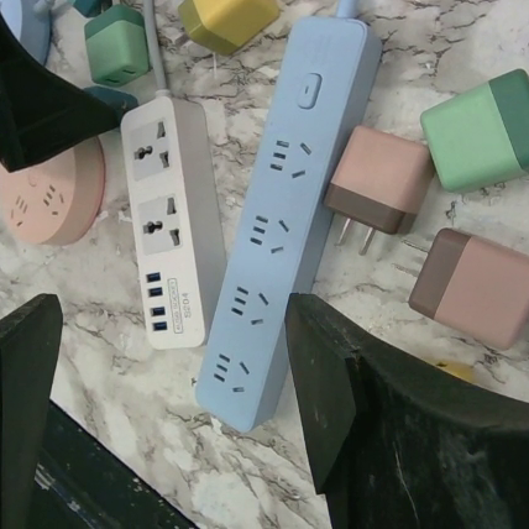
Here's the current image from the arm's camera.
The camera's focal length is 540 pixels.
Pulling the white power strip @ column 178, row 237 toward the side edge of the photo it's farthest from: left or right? right
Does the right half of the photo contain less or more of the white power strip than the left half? less
